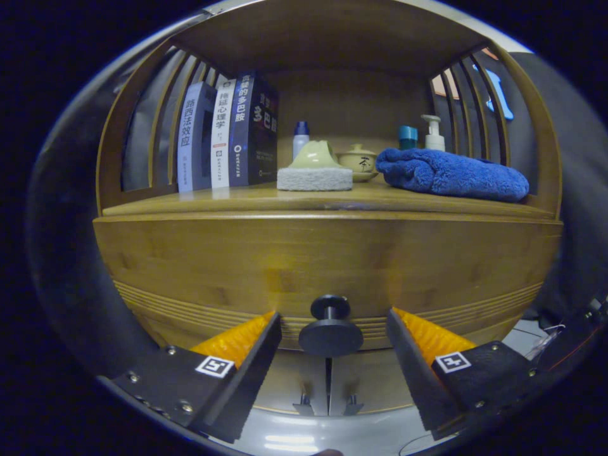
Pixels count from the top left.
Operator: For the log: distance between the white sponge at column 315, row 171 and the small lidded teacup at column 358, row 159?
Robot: The direct distance between the white sponge at column 315, row 171 and the small lidded teacup at column 358, row 159 works out to 0.200 metres.
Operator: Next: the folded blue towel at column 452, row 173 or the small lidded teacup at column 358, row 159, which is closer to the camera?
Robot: Between the folded blue towel at column 452, row 173 and the small lidded teacup at column 358, row 159, the one that comes first in depth is the folded blue towel.
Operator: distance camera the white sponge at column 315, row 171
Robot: The white sponge at column 315, row 171 is at a depth of 0.172 metres.
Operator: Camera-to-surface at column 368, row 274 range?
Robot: The surface at column 368, row 274 has a depth from the camera of 0.130 metres.
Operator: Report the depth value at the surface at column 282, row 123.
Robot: From the lens, the surface at column 282, row 123 is about 0.428 metres away.
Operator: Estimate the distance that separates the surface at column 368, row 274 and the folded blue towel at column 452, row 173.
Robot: Between the surface at column 368, row 274 and the folded blue towel at column 452, row 173, the distance is 0.137 metres.
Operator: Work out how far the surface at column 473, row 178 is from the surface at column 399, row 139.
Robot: The real-world distance between the surface at column 473, row 178 and the surface at column 399, row 139 is approximately 0.260 metres.
